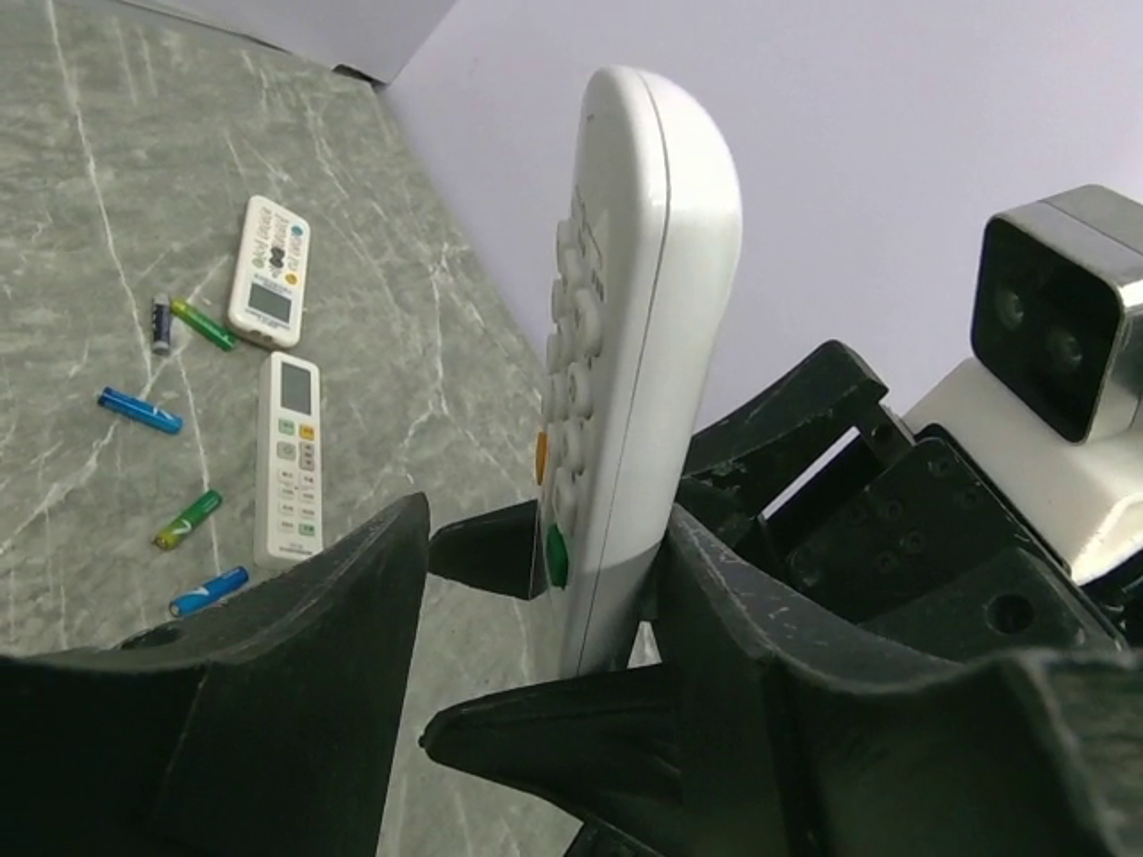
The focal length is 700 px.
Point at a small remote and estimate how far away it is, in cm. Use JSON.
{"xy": [288, 513], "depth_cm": 42.0}
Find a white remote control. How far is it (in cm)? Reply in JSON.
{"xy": [649, 241], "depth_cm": 8.9}
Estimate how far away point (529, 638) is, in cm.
54.7
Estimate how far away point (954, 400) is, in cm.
17.9
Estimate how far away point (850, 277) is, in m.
0.64
